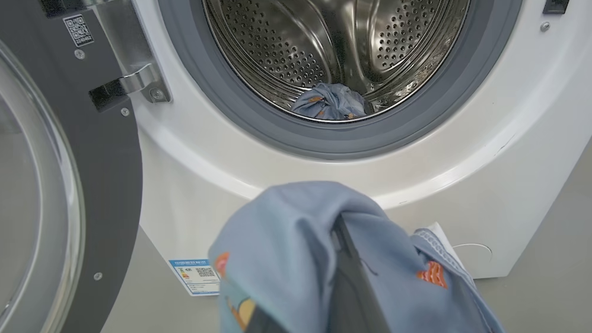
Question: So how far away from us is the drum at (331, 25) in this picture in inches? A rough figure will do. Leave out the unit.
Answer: 21

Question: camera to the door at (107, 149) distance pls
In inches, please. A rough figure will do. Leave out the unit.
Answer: 9

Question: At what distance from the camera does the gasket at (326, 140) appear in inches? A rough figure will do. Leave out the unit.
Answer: 13

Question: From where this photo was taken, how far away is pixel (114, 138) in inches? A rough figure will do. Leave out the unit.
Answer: 10

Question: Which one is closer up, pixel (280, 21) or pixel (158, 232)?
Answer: pixel (158, 232)

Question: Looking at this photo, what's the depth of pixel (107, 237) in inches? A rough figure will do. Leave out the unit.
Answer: 10

